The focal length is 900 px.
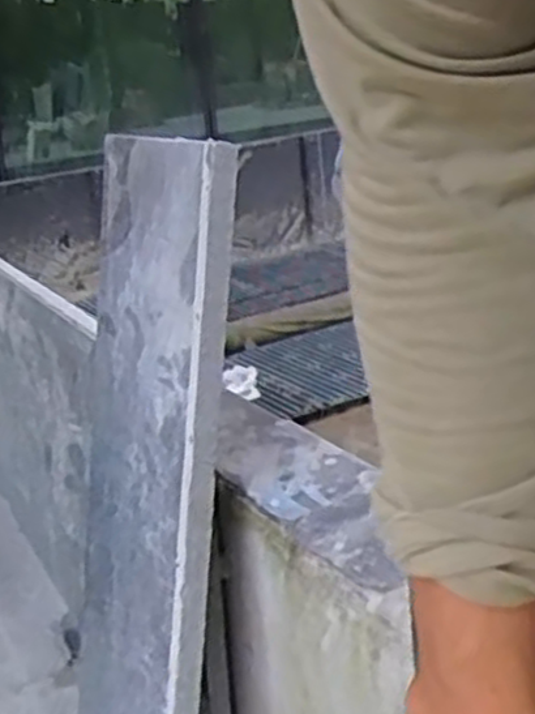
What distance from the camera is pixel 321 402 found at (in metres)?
2.286

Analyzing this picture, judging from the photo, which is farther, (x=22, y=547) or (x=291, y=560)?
(x=22, y=547)

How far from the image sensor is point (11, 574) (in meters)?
1.235

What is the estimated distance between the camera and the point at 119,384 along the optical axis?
2.286 ft

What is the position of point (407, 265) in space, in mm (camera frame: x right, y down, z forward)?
(49, -33, 319)

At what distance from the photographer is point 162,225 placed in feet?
2.016

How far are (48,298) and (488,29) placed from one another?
0.761m

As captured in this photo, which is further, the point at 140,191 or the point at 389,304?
the point at 140,191

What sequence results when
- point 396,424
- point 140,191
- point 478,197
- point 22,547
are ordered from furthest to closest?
point 22,547, point 140,191, point 396,424, point 478,197

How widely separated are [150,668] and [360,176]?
47.0 centimetres

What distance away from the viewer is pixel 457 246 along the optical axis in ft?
1.027

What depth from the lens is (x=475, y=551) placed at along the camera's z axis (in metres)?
0.326

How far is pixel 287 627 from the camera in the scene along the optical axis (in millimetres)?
618

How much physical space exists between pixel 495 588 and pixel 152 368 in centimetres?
35.9

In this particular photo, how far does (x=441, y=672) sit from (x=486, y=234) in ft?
0.527

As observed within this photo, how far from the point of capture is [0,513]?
4.591ft

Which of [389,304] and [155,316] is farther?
[155,316]

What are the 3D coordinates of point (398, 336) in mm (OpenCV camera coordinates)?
(46, -8, 326)

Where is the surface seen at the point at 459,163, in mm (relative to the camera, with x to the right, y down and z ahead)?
(65, -66, 308)

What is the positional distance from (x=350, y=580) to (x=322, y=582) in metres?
0.032

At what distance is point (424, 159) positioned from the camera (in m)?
0.309

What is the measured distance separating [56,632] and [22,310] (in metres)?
0.382

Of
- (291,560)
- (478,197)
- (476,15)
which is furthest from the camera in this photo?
(291,560)
